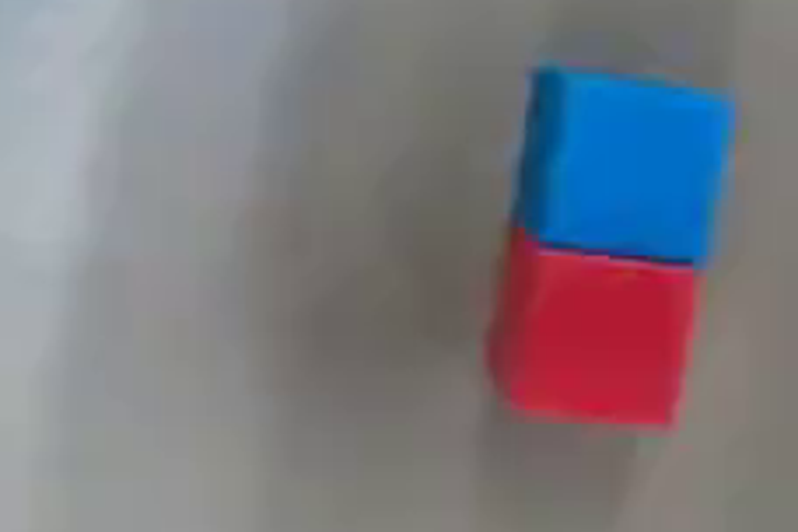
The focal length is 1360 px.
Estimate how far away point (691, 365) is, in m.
0.32
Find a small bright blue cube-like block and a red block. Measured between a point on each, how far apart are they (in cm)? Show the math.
Small bright blue cube-like block: at (617, 148), depth ~ 26.9 cm
Red block: at (589, 330), depth ~ 27.2 cm
Offset across the image ~ 3.7 cm
Depth offset = 27.2 - 26.9 = 0.3 cm
Straight-line distance = sqrt(offset across the image**2 + depth offset**2) = sqrt(3.7**2 + 0.3**2) = 3.7 cm
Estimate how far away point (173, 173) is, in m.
0.30
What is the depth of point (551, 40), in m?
0.30
